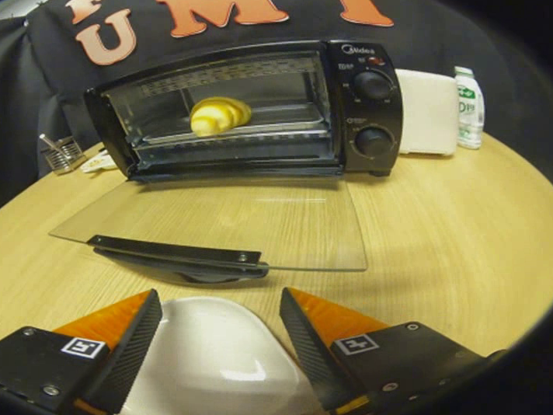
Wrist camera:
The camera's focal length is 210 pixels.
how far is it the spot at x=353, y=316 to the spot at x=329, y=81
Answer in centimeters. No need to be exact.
20 centimeters
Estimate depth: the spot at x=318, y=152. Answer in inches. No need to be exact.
10 inches
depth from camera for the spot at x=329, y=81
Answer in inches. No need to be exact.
7 inches
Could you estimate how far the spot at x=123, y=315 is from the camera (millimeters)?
80 millimeters
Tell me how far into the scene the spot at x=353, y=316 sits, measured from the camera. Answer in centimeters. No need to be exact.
11 centimeters
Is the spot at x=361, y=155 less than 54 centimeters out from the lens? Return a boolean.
True
